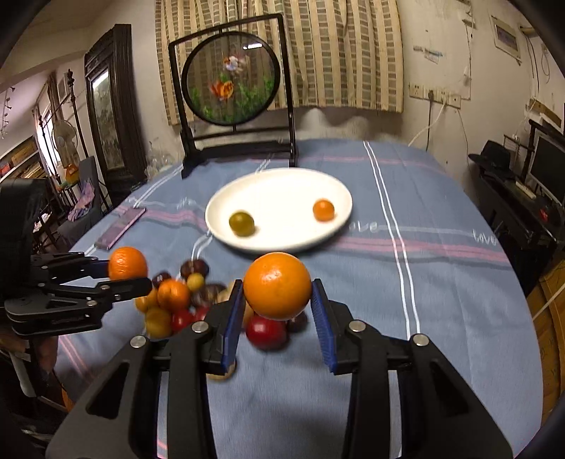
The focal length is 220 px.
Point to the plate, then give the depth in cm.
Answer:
(282,180), 46.0 cm

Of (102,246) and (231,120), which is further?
(231,120)

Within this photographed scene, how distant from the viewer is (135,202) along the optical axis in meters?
0.498

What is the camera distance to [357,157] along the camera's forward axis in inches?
21.46

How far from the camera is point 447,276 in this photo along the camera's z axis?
221mm

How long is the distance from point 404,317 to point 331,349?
190mm

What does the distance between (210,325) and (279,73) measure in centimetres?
59.1

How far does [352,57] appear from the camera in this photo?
76.3cm

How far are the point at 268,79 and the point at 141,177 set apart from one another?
1.390m

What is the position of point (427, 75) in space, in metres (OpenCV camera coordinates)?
(0.783, -0.825, 0.723)

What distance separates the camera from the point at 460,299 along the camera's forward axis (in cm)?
19.1

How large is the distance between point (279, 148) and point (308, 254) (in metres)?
0.399

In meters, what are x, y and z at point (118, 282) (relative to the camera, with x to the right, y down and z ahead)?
(-0.130, 0.042, 0.136)

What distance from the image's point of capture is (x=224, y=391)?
0.161 meters

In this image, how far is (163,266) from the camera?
30.9 cm

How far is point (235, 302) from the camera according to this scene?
0.306ft

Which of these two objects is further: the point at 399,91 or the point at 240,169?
the point at 399,91

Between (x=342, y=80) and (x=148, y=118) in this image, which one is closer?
(x=342, y=80)

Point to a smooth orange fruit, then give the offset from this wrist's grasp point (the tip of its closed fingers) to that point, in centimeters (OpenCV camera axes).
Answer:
[277,285], offset (-0.2, -1.0, -2.8)
